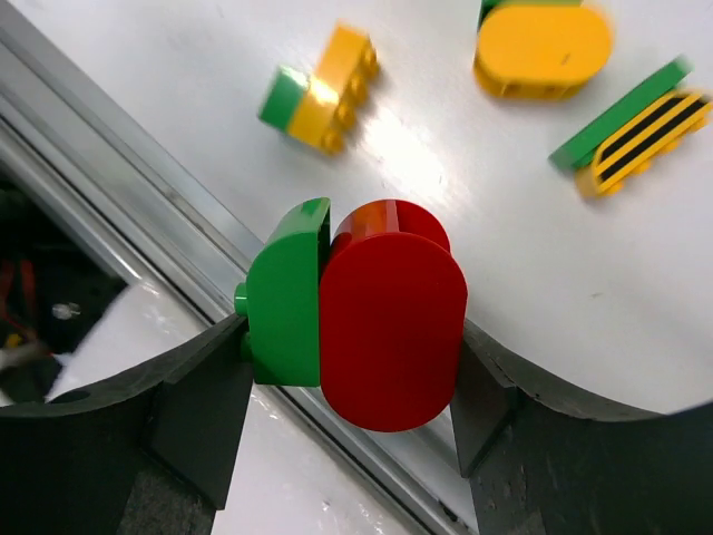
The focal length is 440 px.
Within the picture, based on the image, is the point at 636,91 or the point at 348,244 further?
the point at 636,91

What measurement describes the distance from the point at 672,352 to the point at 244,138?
27.6 centimetres

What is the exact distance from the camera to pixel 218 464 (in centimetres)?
10.9

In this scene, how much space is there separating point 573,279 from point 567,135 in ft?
0.261

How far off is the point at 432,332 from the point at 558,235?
0.162m

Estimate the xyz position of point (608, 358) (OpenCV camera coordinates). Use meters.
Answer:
(0.135, 0.052, 0.241)

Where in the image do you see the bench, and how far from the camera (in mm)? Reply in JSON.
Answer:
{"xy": [467, 144], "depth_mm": 249}

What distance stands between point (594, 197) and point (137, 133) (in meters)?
0.284

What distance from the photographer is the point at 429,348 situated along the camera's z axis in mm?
114

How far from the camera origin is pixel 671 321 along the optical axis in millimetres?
235

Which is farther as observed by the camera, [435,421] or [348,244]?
[435,421]

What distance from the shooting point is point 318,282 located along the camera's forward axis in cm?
10.5

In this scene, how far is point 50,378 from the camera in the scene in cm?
31.9

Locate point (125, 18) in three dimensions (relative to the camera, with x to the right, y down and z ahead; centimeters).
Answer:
(-15.7, -16.1, 28.2)

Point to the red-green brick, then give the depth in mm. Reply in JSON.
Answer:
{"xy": [368, 330], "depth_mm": 111}

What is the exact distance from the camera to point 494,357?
100mm

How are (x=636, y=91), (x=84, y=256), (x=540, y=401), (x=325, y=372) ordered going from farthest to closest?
(x=84, y=256), (x=636, y=91), (x=325, y=372), (x=540, y=401)

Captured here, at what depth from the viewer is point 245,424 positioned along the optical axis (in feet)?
0.907

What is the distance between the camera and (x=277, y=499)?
27.6 centimetres
